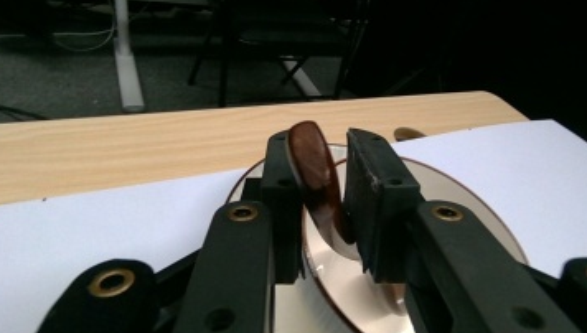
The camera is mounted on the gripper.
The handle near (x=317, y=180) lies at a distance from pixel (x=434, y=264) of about 32 millimeters.
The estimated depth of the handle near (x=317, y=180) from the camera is 85 millimeters.
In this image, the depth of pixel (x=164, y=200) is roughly 237 millimeters.
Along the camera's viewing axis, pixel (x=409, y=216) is 80 millimeters out.
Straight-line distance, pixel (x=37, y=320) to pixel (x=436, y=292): 183 millimeters.
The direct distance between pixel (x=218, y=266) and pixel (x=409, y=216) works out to 44 millimeters.
